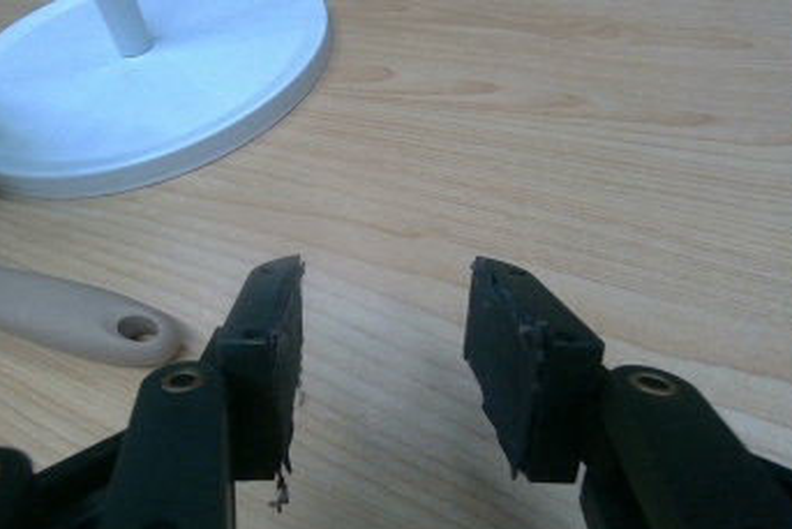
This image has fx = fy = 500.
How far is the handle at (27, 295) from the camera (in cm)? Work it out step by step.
Actual span: about 2.0 cm
Endpoints: (17, 333), (34, 275)
Span in the image = sqrt((34 - 17)^2 + (333 - 275)^2) = 60 px
Distance from the camera = focal length * actual span / span in the image = 500 * 2.0 / 60 = 16.7 cm
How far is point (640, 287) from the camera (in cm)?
15.6
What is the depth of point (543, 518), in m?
0.12
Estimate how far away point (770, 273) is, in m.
0.15
